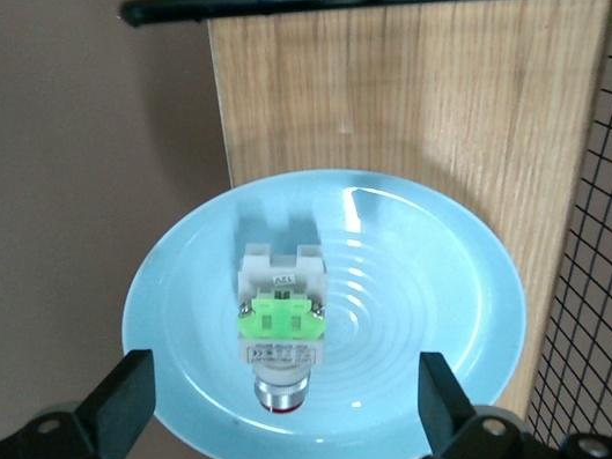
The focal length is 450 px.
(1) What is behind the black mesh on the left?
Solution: The black mesh is on the right.
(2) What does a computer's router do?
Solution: A router passes data between networks, such as a home network and the internet.
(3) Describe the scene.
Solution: A light blue round dish sits partly over a wooden board, with a white and green device with a metal end inside it. Two black gripper fingers reach in from the bottom corners. There is a plain grey-brown surface on the left and black wire mesh on the right.
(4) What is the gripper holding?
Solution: Nothing.
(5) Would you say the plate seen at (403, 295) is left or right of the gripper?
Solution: Hmm, right.
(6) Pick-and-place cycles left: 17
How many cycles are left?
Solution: 17 cycles
